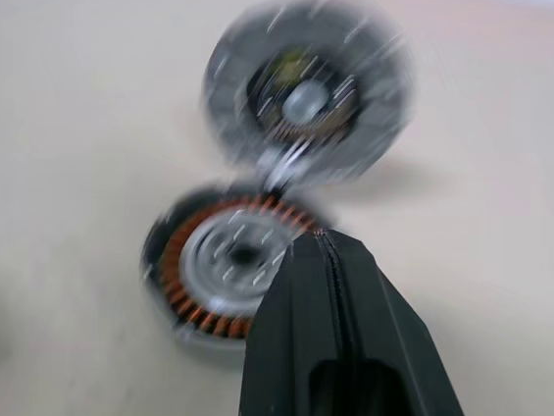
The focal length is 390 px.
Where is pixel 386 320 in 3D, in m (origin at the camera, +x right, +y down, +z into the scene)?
(0.019, 0.019, 0.065)

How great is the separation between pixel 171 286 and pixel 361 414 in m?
0.117

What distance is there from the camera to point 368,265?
0.075 metres

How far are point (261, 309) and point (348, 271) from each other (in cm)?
1.8

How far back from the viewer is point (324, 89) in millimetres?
175

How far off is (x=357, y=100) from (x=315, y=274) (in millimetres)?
121

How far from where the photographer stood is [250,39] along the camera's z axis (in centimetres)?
16.2

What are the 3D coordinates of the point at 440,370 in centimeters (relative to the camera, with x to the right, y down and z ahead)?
(2.6, 2.6, 6.1)

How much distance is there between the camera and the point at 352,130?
180mm

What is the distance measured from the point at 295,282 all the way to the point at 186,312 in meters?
0.099

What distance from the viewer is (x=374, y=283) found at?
0.071 m

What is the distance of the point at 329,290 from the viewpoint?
0.072 m

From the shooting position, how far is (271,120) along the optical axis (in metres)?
0.183

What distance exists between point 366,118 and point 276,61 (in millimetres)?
48

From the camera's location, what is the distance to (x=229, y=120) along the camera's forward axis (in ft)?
0.597

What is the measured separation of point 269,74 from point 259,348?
0.137 metres

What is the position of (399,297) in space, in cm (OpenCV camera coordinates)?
(2.2, 1.6, 7.0)

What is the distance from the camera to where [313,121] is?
181 mm
